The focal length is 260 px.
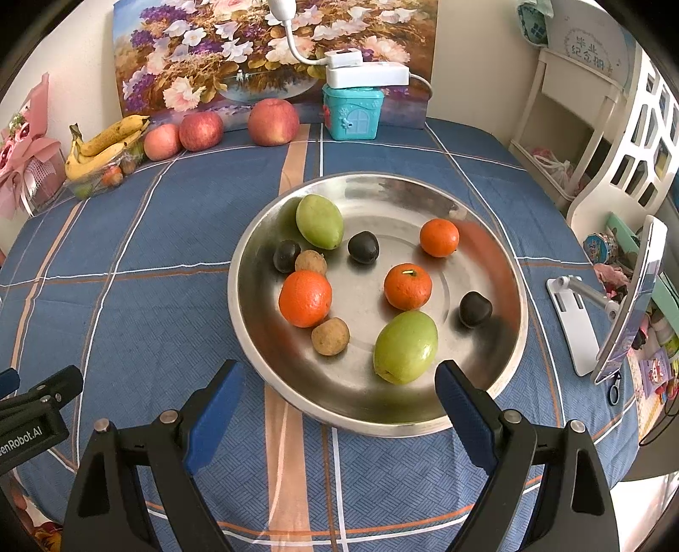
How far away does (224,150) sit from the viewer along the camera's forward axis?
315 mm

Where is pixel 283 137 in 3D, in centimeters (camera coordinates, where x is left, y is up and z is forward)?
(7.4, 21.0, 30.6)

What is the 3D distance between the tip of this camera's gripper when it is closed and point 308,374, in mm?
41

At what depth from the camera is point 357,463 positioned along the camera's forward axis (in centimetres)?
13.6

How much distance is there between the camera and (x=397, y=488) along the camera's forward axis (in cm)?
12.6

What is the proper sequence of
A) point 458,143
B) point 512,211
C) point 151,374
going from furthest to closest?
point 458,143 → point 512,211 → point 151,374

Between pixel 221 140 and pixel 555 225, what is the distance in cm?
53.3

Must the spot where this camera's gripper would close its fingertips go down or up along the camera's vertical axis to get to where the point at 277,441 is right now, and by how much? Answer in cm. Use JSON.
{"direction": "down", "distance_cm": 5.7}

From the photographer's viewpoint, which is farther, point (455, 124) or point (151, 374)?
point (455, 124)

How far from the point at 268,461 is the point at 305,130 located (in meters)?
0.424

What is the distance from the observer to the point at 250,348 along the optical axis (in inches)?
5.59

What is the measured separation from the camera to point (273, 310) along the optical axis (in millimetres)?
185

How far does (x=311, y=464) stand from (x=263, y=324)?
98 mm

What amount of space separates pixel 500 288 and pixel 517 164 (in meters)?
0.350

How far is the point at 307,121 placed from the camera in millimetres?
370

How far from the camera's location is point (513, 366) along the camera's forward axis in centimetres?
13.8

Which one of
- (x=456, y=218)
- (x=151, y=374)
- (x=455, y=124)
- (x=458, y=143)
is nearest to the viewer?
(x=151, y=374)

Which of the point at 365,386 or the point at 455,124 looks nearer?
the point at 365,386

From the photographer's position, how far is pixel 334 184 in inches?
9.10

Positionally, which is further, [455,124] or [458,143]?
[455,124]

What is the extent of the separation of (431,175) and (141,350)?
14.23 inches

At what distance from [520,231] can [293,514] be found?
1.132ft

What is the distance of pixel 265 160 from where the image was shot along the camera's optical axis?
0.955 feet

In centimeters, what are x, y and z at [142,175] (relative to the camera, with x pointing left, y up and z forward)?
(31.2, 18.7, 29.7)

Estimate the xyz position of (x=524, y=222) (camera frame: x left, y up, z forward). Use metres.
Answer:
(-0.235, 0.088, 0.259)

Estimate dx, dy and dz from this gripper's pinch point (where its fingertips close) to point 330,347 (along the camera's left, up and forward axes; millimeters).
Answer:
(6, 2, 33)

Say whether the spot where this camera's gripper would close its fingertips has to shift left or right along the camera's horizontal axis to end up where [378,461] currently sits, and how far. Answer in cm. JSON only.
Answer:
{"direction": "right", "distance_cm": 2.4}
